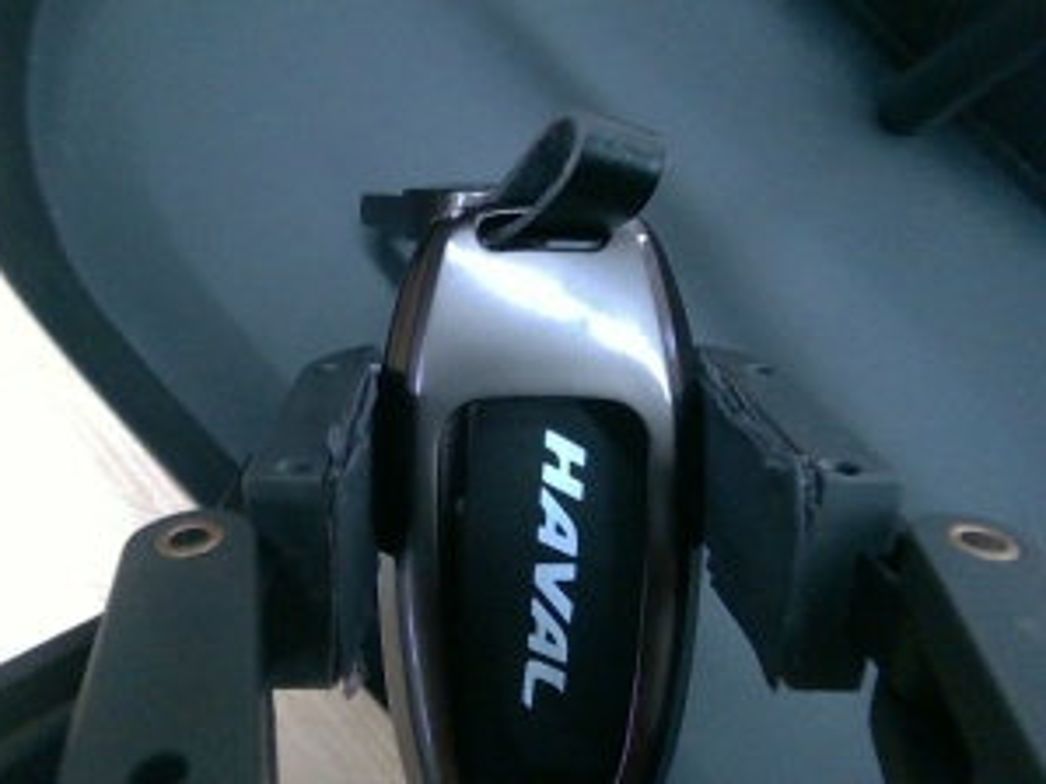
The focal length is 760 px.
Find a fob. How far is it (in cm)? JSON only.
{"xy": [536, 495], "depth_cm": 8.1}
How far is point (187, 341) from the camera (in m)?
0.145
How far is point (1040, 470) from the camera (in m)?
0.142
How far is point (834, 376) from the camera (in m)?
0.144
